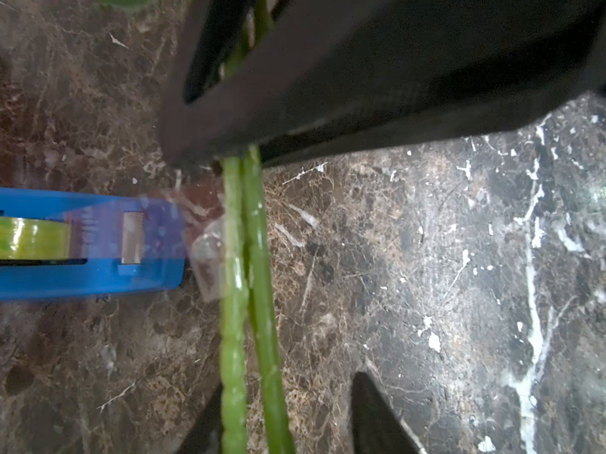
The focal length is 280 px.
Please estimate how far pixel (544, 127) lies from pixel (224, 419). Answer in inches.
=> 10.4 inches
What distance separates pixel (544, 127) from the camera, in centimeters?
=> 20.8 centimeters
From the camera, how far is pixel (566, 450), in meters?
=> 0.177 meters
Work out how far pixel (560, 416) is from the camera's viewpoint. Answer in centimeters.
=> 18.0 centimeters
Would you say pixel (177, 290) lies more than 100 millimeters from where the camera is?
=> Yes
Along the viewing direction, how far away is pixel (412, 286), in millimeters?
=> 187 millimeters
